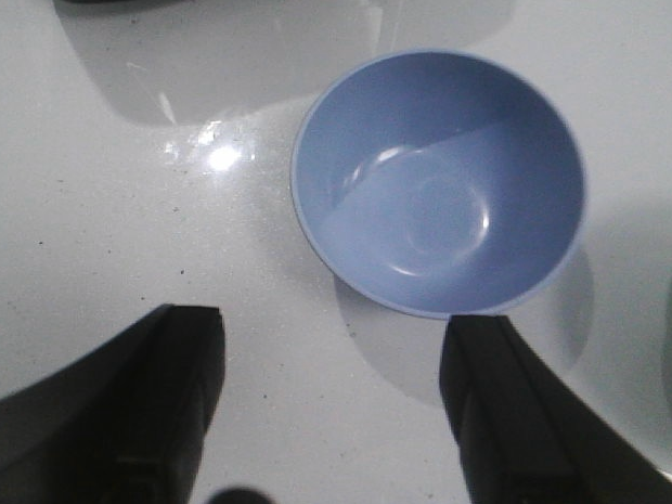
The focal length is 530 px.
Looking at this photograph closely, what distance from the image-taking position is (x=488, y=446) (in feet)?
0.27

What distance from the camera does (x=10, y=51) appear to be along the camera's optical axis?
336 millimetres

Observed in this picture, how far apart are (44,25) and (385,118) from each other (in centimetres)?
23.5

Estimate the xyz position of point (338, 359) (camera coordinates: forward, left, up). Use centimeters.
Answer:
(27.4, -0.1, -5.4)

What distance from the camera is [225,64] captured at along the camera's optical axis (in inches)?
12.97

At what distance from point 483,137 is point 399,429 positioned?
0.16m

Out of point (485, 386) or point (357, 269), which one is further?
point (357, 269)

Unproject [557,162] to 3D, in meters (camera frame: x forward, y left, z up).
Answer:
(0.254, -0.106, 0.043)

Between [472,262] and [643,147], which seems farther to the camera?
[643,147]

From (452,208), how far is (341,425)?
5.03 inches

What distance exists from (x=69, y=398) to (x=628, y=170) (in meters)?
0.31

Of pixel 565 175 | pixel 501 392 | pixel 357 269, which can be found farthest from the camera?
pixel 357 269

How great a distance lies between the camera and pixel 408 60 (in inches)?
10.47

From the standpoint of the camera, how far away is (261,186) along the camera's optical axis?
0.30 meters

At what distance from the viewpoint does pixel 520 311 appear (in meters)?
0.28

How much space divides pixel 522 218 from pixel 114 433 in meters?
0.23

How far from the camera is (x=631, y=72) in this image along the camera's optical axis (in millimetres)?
320

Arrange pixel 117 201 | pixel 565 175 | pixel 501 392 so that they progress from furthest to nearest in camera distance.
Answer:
1. pixel 117 201
2. pixel 565 175
3. pixel 501 392

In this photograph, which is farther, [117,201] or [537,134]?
[117,201]

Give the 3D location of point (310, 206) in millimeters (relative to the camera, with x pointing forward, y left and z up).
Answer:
(254, 12, 22)

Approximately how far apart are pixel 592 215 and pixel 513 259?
0.07m

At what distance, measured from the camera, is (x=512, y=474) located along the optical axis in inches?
2.86

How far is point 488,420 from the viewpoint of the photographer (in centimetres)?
8.2
